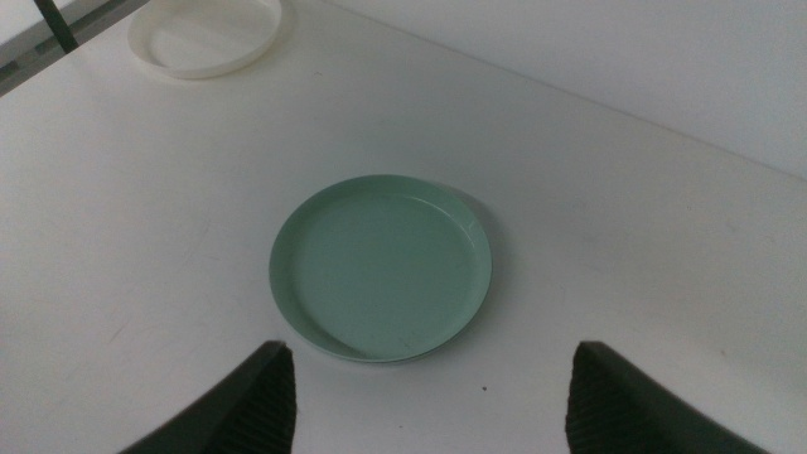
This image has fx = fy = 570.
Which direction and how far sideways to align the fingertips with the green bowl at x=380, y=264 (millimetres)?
I'd say 26 millimetres left.
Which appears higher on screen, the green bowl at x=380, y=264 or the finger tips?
In the shot, the green bowl at x=380, y=264 appears higher than the finger tips.
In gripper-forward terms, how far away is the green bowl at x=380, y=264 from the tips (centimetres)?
Something like 34.9 centimetres.
